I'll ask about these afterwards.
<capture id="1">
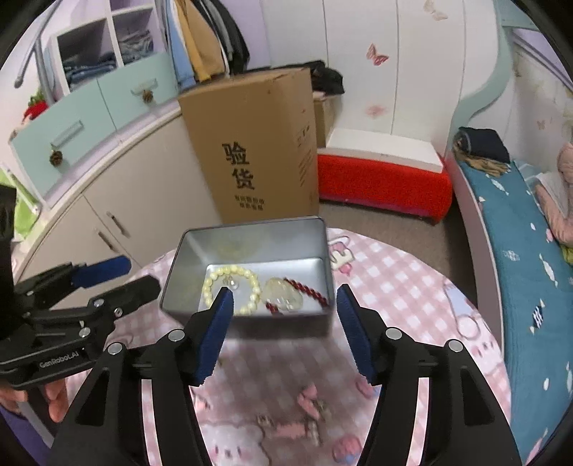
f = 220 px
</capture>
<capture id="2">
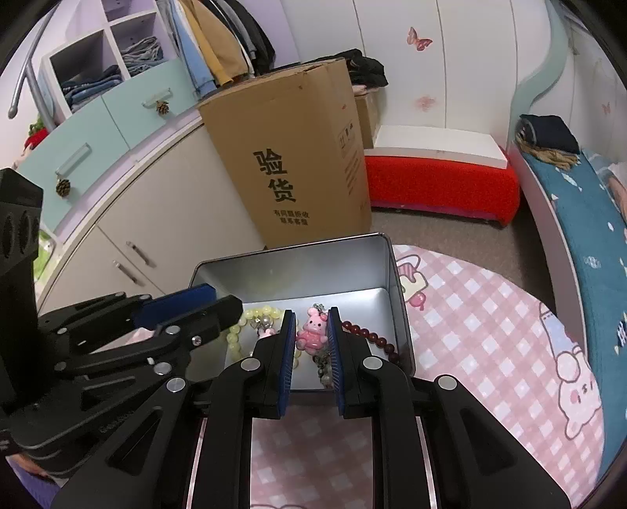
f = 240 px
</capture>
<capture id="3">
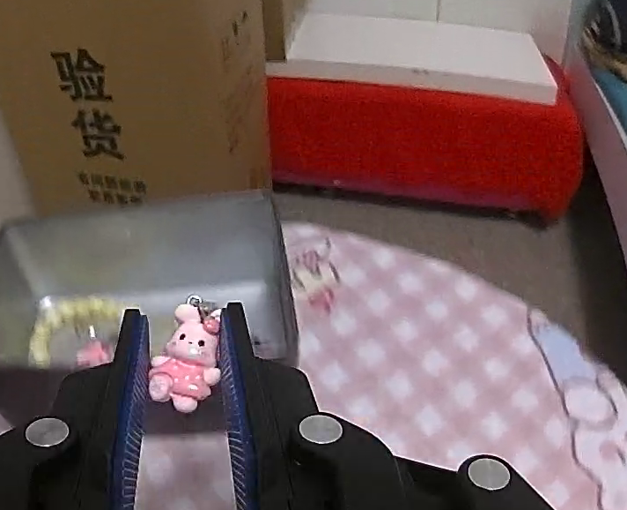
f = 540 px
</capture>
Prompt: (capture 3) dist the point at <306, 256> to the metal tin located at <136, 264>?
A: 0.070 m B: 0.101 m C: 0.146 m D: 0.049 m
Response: B

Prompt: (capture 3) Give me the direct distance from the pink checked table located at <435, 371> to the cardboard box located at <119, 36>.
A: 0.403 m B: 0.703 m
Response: B

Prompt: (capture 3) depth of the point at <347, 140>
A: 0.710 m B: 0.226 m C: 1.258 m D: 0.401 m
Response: C

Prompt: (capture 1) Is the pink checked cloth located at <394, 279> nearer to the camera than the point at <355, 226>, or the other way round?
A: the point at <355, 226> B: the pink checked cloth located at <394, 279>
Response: B

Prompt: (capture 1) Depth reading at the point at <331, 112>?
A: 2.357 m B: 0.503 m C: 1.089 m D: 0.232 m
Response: C

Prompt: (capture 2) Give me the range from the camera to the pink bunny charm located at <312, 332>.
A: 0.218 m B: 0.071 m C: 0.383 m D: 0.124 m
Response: D

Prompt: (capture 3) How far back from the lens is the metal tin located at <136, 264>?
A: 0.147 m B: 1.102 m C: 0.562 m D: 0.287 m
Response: D

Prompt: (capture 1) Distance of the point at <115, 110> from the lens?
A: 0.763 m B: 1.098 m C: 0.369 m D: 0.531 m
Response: D

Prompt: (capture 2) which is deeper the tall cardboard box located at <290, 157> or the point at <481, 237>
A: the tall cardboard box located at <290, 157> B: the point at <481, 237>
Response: B

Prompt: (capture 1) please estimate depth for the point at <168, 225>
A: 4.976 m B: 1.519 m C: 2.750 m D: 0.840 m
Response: D

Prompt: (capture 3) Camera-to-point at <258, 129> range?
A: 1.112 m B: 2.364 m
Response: A

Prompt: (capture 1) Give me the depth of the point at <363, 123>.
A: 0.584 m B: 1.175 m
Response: B

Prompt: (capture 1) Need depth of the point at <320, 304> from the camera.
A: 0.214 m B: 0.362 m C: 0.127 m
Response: A

